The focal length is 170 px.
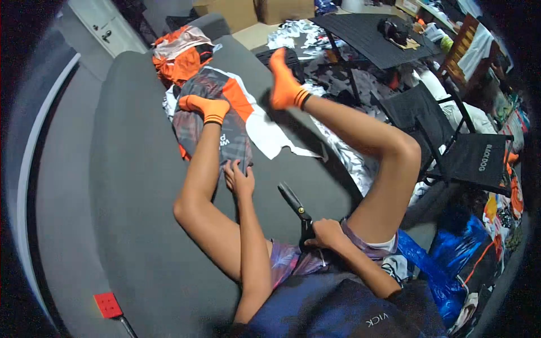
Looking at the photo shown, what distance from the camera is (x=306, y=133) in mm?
566

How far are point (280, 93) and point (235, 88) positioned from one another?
0.257 meters

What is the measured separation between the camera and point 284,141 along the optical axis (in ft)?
1.914

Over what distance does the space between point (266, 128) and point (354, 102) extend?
30.12 inches

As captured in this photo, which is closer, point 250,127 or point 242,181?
point 242,181

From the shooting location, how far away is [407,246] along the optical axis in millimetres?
439

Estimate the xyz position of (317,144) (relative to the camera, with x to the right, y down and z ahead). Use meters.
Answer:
(0.159, -0.093, 0.560)

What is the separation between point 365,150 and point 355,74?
96.4cm

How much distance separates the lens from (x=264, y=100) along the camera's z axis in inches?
24.52

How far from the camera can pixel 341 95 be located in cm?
100.8

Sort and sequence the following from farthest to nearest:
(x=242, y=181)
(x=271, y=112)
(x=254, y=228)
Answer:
(x=271, y=112)
(x=242, y=181)
(x=254, y=228)

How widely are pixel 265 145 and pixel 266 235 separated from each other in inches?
11.67

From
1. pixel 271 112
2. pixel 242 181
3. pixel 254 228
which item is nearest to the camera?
pixel 254 228

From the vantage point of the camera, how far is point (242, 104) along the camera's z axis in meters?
0.647

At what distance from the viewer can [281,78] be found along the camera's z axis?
49.5cm

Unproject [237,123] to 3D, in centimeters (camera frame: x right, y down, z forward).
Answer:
(-12.7, -18.8, 63.6)

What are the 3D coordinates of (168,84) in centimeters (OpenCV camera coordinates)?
(-55.5, -48.2, 73.3)

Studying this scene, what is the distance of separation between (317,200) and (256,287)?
314mm

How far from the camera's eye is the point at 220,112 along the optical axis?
0.632m

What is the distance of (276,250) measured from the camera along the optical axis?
0.455 metres

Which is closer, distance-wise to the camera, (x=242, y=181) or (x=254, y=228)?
(x=254, y=228)

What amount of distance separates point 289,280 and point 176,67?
100.8cm
